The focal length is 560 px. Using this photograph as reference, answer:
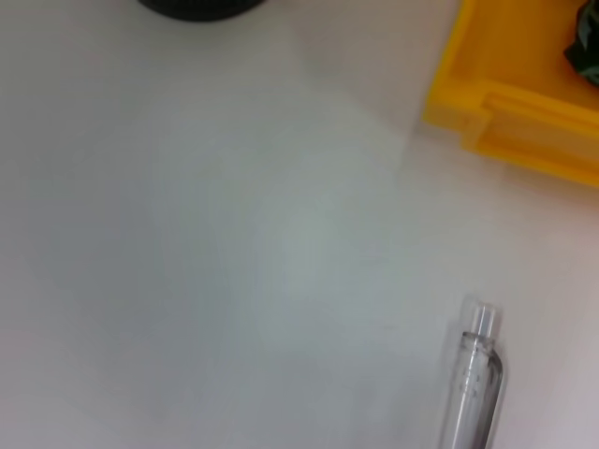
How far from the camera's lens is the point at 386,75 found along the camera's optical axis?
0.212m

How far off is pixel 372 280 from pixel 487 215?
0.047 m

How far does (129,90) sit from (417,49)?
4.30 inches

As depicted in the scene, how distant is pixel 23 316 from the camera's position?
0.674ft

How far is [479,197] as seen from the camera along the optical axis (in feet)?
0.674

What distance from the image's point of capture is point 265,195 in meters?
0.208

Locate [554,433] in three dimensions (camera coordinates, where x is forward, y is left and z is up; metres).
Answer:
(0.194, -0.084, -0.071)

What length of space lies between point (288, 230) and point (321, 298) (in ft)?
0.090

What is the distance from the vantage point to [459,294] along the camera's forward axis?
201 mm

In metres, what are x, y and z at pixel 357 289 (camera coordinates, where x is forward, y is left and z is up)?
(0.203, -0.018, -0.023)

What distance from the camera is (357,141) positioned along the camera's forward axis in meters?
0.209

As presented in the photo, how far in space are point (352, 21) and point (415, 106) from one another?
40 mm

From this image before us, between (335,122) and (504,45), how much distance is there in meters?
0.066

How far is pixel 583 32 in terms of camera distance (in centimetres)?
19.5

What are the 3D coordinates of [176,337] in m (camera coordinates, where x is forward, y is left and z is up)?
(0.203, 0.046, -0.040)

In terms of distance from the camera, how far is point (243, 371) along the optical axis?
0.200 metres

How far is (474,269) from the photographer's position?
0.202 m

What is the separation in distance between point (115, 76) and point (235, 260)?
8.4cm
